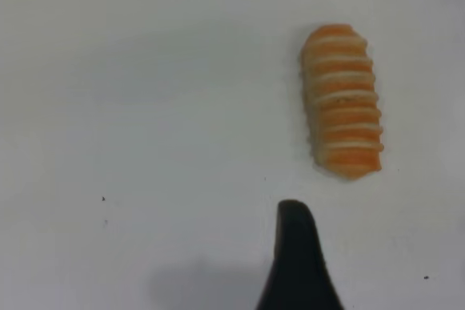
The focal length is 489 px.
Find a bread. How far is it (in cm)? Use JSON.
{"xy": [342, 100], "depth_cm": 44.1}
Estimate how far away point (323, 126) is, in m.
0.443
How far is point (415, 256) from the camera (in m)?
0.439
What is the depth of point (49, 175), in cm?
47.3
